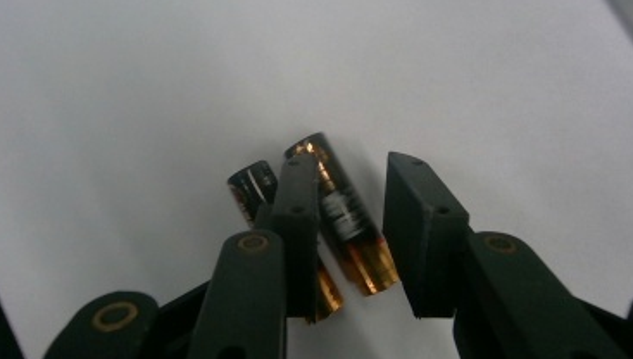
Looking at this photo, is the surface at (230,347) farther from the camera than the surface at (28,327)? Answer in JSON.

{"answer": false}

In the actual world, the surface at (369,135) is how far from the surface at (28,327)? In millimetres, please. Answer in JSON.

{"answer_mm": 130}

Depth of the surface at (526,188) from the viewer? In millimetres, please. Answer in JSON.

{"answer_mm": 119}

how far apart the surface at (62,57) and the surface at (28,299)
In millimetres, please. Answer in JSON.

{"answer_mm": 84}

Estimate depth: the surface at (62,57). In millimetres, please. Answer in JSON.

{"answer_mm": 130}

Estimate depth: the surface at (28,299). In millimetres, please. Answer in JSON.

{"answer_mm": 126}

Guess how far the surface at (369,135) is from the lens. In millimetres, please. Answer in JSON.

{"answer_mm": 123}

